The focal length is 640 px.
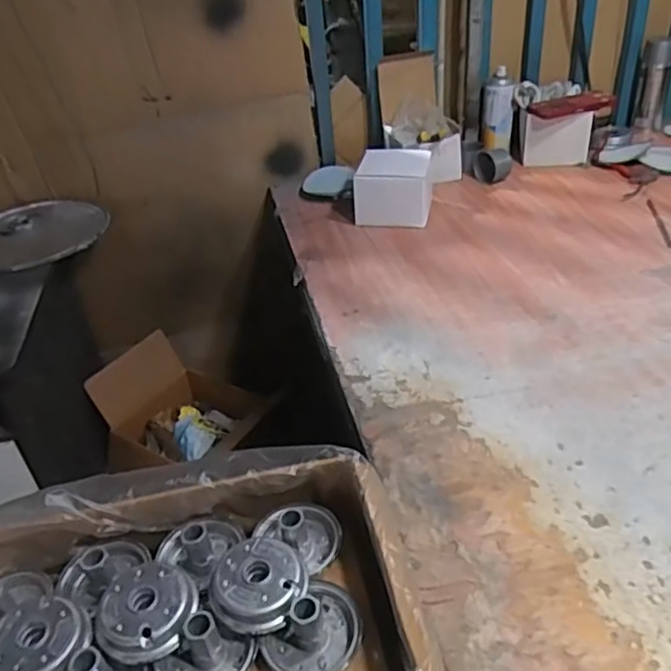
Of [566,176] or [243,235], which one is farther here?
[243,235]

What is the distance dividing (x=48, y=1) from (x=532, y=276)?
111.0cm

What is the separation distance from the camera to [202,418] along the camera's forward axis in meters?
1.513

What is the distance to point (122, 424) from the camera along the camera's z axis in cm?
145.5

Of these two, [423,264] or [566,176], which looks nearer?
[423,264]

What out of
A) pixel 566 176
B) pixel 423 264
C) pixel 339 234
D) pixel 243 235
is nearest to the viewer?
pixel 423 264

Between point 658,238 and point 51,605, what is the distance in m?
1.074

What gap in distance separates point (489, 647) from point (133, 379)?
1107 mm

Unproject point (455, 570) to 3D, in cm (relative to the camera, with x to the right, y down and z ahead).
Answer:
(11.4, 22.2, 61.0)

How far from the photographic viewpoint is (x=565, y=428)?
75.2 cm

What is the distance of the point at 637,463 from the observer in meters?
0.694

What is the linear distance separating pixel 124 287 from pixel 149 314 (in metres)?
0.090

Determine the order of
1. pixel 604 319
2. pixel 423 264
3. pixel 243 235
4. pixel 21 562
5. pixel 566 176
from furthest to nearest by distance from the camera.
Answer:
1. pixel 243 235
2. pixel 566 176
3. pixel 423 264
4. pixel 604 319
5. pixel 21 562

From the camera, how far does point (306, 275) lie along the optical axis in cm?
110.7

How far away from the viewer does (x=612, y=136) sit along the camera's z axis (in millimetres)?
1495

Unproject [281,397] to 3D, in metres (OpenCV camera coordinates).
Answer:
(-0.110, 0.127, 1.314)

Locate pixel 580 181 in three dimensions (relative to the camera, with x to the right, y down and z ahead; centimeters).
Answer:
(51.1, -32.1, 134.2)

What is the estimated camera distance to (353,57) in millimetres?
1773

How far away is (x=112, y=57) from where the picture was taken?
1318 millimetres

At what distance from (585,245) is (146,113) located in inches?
36.26

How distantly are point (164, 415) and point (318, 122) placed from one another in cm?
75.9

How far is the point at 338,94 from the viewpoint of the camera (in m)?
1.471
